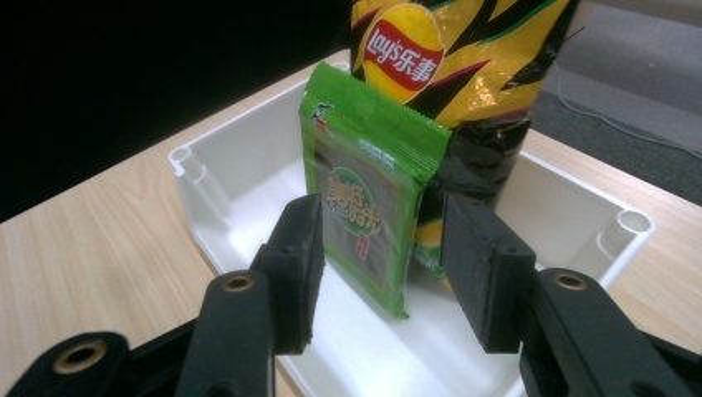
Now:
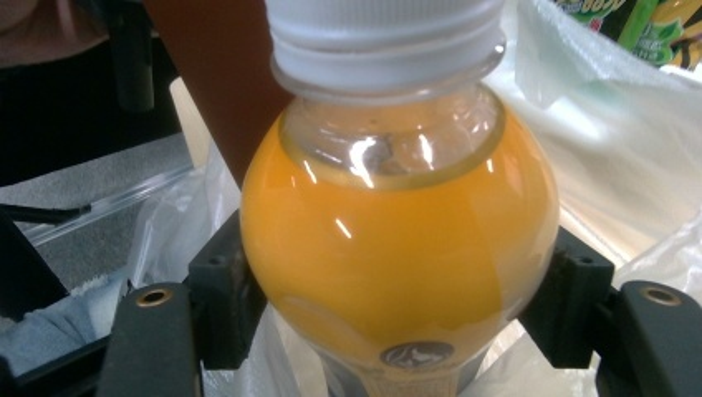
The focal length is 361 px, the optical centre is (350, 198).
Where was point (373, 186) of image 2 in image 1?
out of view
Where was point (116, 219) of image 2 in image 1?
out of view
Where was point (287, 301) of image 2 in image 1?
out of view
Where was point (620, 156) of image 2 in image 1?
out of view
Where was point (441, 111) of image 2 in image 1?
out of view
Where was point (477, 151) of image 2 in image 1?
out of view
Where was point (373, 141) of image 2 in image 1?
out of view
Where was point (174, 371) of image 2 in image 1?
on the gripper
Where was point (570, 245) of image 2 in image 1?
on the gripper
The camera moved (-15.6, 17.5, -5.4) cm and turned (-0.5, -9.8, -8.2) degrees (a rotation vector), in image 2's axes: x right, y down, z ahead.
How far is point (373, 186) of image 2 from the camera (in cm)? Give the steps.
Match in image 1: out of view, so can't triangulate
Depth by eye ≈ 5.8 cm
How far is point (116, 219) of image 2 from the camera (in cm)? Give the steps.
Match in image 1: out of view, so can't triangulate
Depth by eye ≈ 125.0 cm
